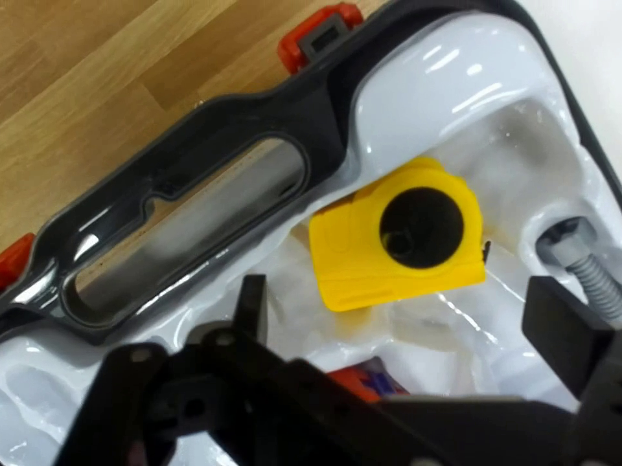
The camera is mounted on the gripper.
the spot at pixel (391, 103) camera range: 147 mm
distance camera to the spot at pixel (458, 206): 166 mm
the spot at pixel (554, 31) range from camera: 190 mm
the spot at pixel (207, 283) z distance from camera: 155 mm
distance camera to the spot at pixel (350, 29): 156 mm
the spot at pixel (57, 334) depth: 171 mm
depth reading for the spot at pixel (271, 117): 155 mm
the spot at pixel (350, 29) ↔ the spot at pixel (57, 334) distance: 148 mm
